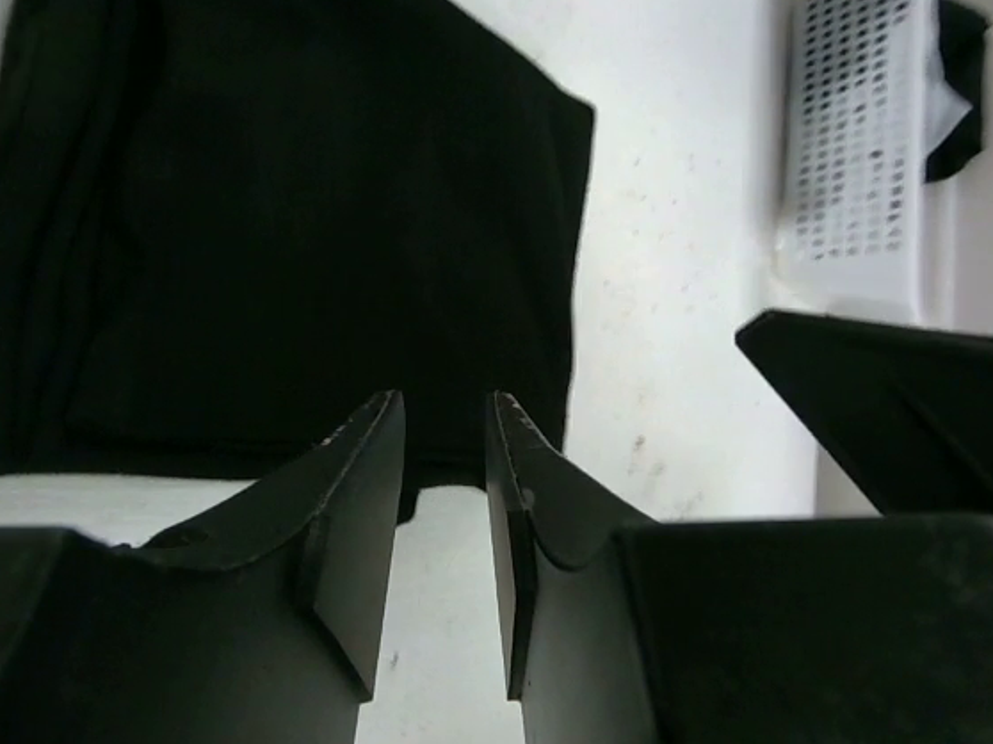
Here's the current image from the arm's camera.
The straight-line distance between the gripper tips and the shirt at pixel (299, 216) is 0.09 m.
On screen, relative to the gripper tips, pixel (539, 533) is lower.
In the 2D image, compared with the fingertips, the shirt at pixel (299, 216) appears higher.
